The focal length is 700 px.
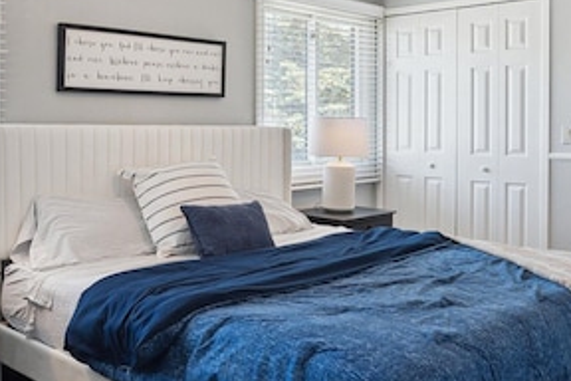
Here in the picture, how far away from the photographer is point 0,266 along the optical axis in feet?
10.2

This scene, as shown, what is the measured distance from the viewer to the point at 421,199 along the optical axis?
17.9 feet

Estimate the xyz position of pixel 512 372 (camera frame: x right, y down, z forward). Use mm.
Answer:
(661, 528, 2152)

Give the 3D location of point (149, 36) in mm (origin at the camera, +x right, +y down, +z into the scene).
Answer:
(-786, -887, 3907)

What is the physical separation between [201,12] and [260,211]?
56.4 inches

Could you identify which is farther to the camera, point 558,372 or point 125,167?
point 125,167

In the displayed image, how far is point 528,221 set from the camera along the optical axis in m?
4.90

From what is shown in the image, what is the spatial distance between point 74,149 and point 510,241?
3091mm

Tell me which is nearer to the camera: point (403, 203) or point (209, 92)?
point (209, 92)

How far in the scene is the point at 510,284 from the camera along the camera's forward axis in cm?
272

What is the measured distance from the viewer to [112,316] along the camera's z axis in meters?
2.42

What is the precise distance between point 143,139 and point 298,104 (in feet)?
5.07

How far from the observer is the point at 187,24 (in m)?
4.14

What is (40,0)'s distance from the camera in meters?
3.41

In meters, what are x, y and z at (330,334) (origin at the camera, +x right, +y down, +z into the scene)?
(0.12, 0.40, 2.02)

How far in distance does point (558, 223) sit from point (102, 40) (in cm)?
317

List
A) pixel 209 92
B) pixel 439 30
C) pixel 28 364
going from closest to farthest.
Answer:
pixel 28 364 → pixel 209 92 → pixel 439 30

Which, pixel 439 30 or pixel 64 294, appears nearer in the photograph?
pixel 64 294

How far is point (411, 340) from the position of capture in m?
2.01

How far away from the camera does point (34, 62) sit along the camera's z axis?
11.2 ft

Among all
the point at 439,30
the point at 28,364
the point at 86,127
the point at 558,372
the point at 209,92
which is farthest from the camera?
the point at 439,30

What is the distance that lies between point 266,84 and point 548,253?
86.8 inches

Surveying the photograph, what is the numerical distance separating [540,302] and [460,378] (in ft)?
2.34
